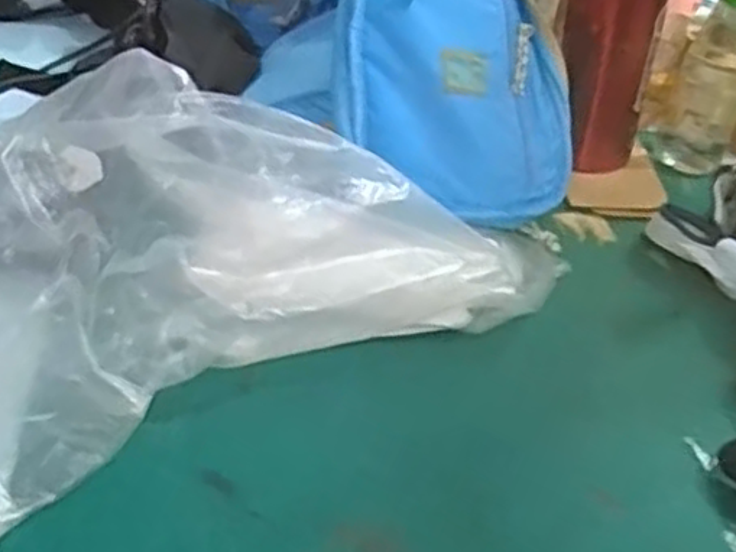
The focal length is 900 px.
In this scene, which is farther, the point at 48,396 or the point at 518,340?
the point at 518,340

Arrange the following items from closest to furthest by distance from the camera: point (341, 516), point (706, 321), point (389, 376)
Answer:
point (341, 516) < point (389, 376) < point (706, 321)

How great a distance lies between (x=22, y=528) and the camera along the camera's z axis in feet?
1.548

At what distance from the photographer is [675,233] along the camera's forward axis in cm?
69.7

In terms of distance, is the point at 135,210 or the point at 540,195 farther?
the point at 540,195

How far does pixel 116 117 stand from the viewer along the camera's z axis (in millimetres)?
573

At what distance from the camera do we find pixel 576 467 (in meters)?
0.548

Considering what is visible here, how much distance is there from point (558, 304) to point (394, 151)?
0.548 ft

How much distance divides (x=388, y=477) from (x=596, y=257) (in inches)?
10.98

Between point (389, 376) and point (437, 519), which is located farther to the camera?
point (389, 376)

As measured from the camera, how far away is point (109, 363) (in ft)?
1.649

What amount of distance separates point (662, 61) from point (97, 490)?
652mm

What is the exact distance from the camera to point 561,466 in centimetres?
54.9

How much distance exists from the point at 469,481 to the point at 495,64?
1.033 ft

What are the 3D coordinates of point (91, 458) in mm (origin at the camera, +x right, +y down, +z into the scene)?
(-154, 102, 497)

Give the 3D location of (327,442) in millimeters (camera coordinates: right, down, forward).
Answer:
(-25, 101, 547)

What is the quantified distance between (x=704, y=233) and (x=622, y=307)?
88 mm

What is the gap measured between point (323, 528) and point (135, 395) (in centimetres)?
12.9

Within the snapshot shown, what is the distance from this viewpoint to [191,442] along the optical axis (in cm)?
52.7

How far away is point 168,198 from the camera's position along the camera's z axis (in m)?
0.546

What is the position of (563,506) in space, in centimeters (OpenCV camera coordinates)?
(11.3, 13.3, 52.6)

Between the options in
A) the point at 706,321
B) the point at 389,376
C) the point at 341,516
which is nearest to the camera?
the point at 341,516

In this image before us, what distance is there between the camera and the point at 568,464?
0.550 metres
